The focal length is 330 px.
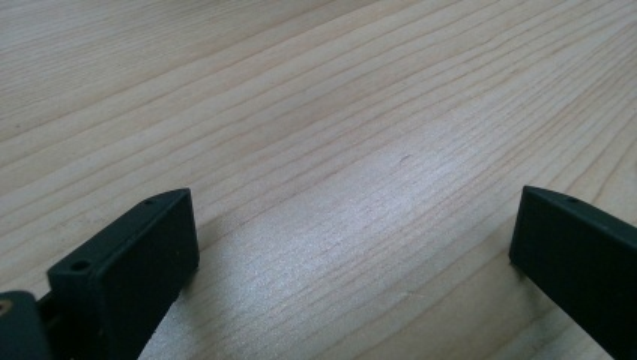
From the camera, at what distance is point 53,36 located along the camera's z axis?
0.436 feet

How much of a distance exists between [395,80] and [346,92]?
0.019m

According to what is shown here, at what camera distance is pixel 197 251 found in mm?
88

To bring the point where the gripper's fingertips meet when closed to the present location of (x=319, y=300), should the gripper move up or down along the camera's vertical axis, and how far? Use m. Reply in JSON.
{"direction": "down", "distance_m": 0.025}

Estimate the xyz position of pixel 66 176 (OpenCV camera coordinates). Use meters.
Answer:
(-0.081, -0.001, 0.104)

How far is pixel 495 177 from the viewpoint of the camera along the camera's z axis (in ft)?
0.335

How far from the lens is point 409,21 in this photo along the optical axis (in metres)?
0.135

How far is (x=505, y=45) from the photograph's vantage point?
0.423ft

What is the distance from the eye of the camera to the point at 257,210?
0.098m

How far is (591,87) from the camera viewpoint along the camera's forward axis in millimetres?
119

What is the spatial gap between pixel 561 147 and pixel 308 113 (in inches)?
3.34

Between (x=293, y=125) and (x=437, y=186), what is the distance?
0.168 feet

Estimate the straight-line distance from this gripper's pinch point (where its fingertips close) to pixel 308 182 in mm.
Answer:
18

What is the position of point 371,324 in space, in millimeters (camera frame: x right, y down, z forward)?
(14, 37, 84)

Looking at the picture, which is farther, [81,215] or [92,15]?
[92,15]

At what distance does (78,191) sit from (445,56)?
0.137 metres

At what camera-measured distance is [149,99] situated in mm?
118

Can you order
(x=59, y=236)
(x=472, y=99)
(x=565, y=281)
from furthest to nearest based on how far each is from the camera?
(x=472, y=99), (x=59, y=236), (x=565, y=281)

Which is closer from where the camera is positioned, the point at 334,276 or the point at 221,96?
the point at 334,276

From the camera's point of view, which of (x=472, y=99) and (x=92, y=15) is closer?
(x=472, y=99)

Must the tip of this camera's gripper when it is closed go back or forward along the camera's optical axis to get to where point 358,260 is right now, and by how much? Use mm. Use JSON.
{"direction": "back", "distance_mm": 22}

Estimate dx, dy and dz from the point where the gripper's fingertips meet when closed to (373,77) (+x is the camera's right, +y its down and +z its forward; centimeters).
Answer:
(1.1, -4.6, 0.8)

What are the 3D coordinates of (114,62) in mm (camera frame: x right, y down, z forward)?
(-80, -46, 126)

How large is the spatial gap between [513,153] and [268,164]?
0.080 metres

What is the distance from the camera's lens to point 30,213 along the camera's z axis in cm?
9.9

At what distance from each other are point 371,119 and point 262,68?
0.153 feet

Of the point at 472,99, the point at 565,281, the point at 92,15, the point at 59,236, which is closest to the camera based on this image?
the point at 565,281
